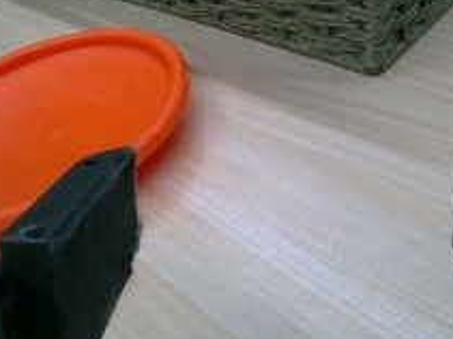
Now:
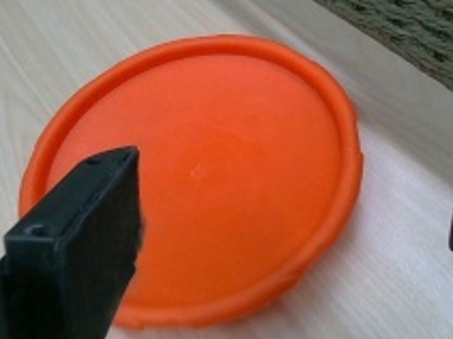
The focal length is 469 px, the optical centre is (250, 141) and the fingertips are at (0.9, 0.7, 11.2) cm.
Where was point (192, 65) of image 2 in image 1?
[52, 60]
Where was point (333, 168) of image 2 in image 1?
[169, 103]
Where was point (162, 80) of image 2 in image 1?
[24, 76]
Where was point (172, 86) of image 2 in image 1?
[34, 79]
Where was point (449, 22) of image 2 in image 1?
out of view
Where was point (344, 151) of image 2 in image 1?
[175, 89]
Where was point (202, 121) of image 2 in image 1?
[62, 98]
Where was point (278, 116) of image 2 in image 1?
[126, 81]
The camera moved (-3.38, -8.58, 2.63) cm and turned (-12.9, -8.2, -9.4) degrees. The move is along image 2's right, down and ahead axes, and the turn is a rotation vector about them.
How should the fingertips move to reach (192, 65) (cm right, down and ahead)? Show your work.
In image 1: (52, 60)
Lens distortion: small
Corrected for the turn = (52, 60) rotated by (12.9, 8.2, 9.4) degrees = (140, -76)
Shift in y = -76 − 65 = -141 px
Pixels from centre = -76 − 141 = -217 px
Depth = (focal length × move down − pixels from centre × move ahead) / shift = (469 × (-8.58) − (-217) × 2.63) / (-141) = (-4024.02 − (-570.71)) / (-141) = -3453.31 / (-141) = 24.5 cm
Right of the camera = (x − centre x) × depth / focal length = (192 − 250) × 24.5 / 469 = -3.0 cm
Down from the camera = (y − centre y) × depth / focal length = (65 − 141) × 24.5 / 469 = -4.0 cm
From the fingertips = (right, down, depth) − fingertips = (-3.0, -4.0, 24.5) − (0.9, 0.7, 11.2) = (-3.9, -4.7, 13.3) cm
Between the fingers? no
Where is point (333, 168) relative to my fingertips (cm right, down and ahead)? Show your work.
In image 1: (169, 103)
Lens distortion: small
Corrected for the turn = (169, 103) rotated by (12.9, 8.2, 9.4) degrees = (251, -13)
Shift in y = -13 − 168 = -181 px
Pixels from centre = -13 − 141 = -154 px
Depth = (focal length × move down − pixels from centre × move ahead) / shift = (469 × (-8.58) − (-154) × 2.63) / (-181) = (-4024.02 − (-405.02)) / (-181) = -3619 / (-181) = 20.0 cm
Right of the camera = (x − centre x) × depth / focal length = (333 − 250) × 20.0 / 469 = 3.5 cm
Down from the camera = (y − centre y) × depth / focal length = (168 − 141) × 20.0 / 469 = 1.2 cm
From the fingertips = (right, down, depth) − fingertips = (3.5, 1.2, 20.0) − (0.9, 0.7, 11.2) = (2.6, 0.5, 8.8) cm
Between the fingers? no
